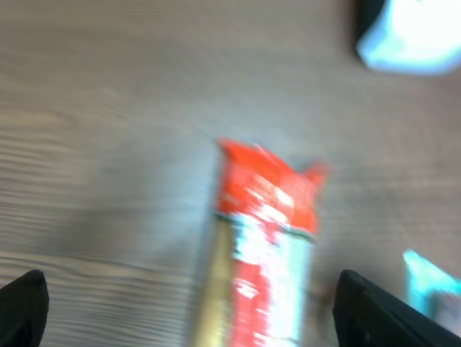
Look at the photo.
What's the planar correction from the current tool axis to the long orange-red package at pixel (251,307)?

1.9 in to the right, 5.0 in down

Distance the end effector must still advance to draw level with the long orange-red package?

about 4.2 in

